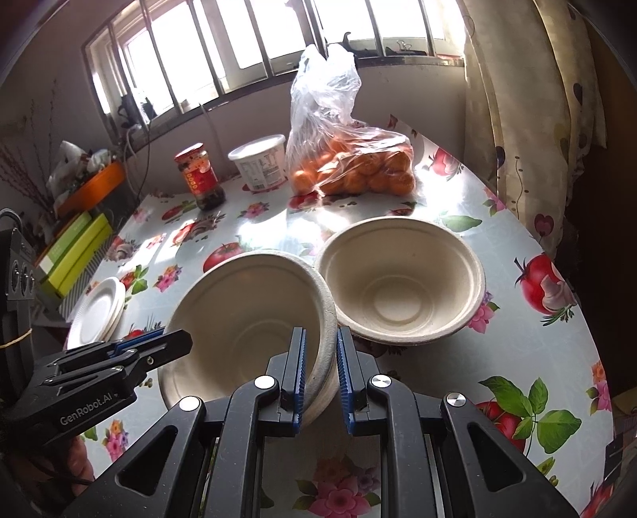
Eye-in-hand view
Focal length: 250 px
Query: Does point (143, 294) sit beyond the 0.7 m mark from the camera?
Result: no
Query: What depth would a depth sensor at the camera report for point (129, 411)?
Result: roughly 0.178 m
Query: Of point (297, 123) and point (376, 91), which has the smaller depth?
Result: point (297, 123)
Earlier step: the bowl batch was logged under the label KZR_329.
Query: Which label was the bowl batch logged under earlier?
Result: The bowl batch was logged under the label KZR_329.
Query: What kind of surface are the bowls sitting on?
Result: A table with a fruit-and-flower-patterned tablecloth
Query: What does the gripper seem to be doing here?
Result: Handling or stacking beige bowls
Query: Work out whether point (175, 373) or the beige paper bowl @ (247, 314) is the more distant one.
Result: the beige paper bowl @ (247, 314)
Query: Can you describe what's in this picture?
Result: Black gripper jaws with blue tips reach toward two beige bowls on a patterned tablecloth, with a plastic bag of small orange fruits, a white tub and a red-labelled jar near a barred window.
